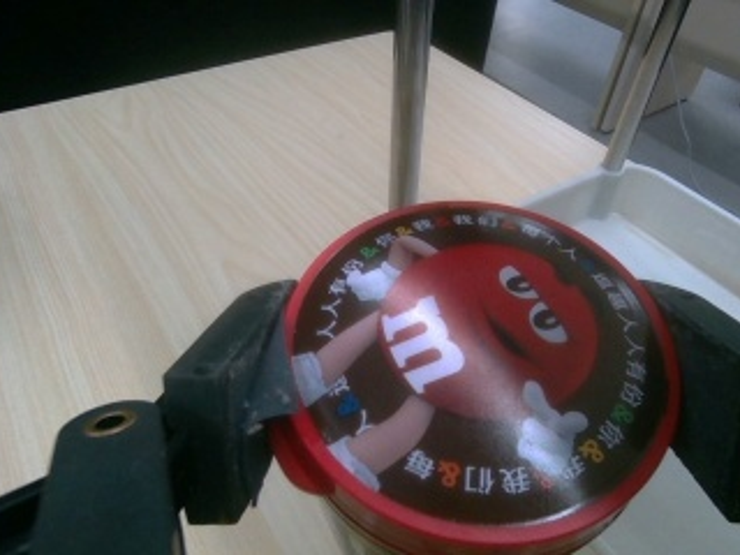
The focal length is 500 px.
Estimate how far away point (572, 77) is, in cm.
209.9
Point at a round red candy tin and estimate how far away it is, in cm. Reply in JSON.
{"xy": [477, 433], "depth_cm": 7.2}
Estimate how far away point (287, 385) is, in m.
0.074
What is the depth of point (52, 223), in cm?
35.1
